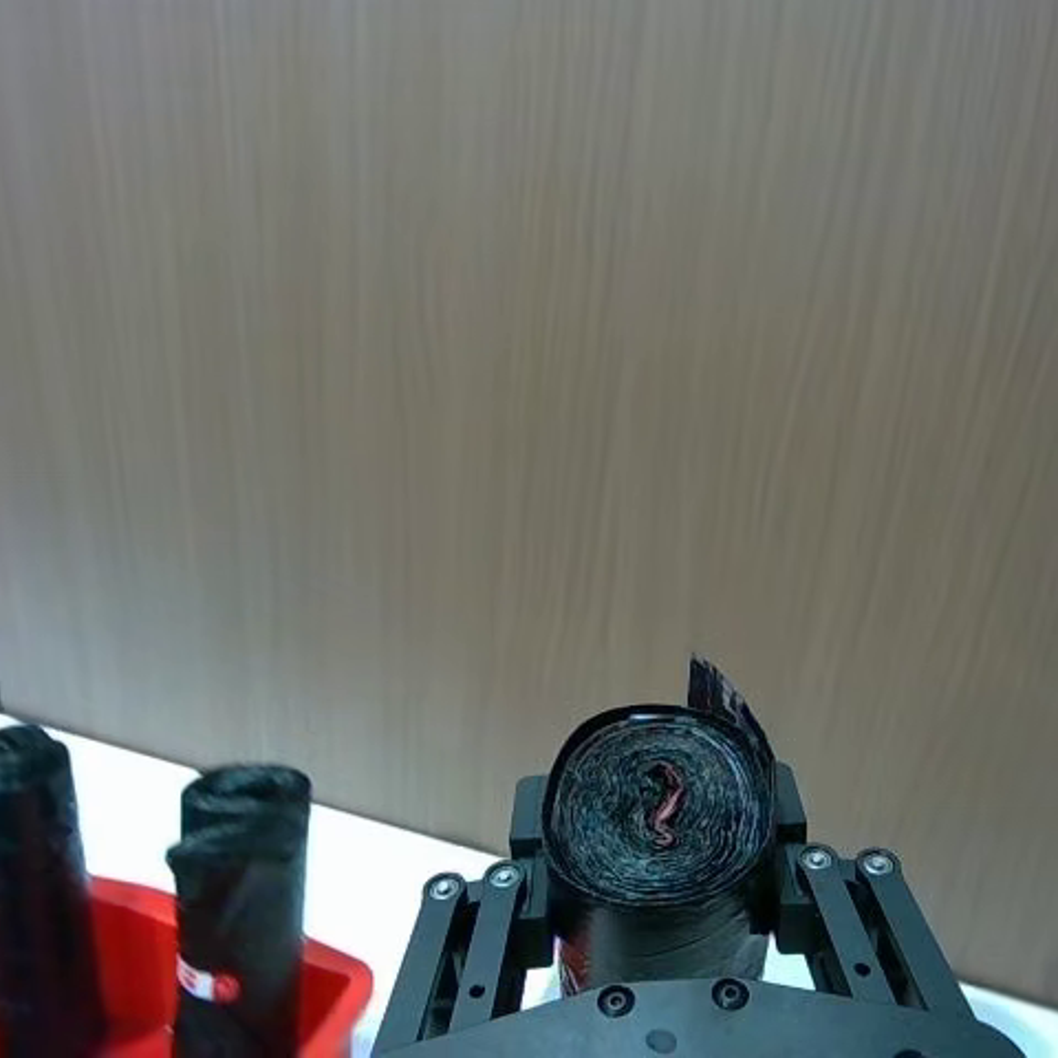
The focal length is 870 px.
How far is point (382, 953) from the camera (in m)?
0.473
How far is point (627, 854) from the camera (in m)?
0.130
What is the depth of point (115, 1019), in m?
0.396
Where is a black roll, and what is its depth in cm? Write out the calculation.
Pixel: (239, 858)
Endpoints: (179, 908), (300, 914)
Size in the image = √((300 - 179)² + (914 - 908)²) = 121 px
Physical size ≈ 4.3 cm
Distance = focal length · physical size / size in the image = 870 · 4.3 / 121 = 30.9 cm
